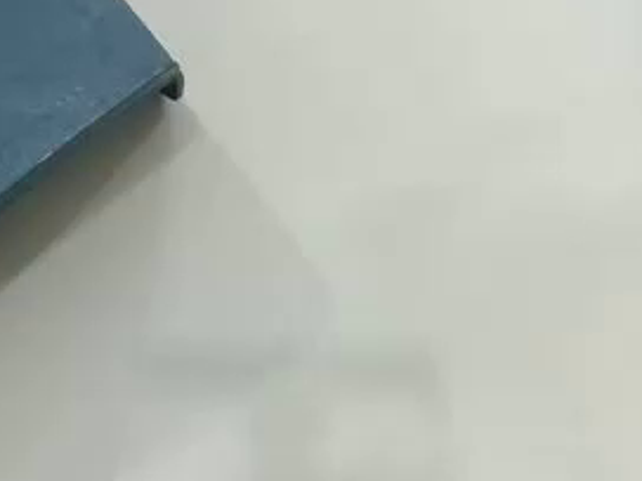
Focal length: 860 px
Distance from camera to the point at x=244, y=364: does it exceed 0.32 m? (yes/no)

No

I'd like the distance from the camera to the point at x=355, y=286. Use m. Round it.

0.25 m

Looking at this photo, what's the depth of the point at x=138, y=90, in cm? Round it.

19 cm

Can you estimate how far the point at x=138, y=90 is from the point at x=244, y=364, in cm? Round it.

9 cm

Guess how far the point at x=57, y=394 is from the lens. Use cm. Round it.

24 cm

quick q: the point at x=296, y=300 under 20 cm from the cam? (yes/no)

No

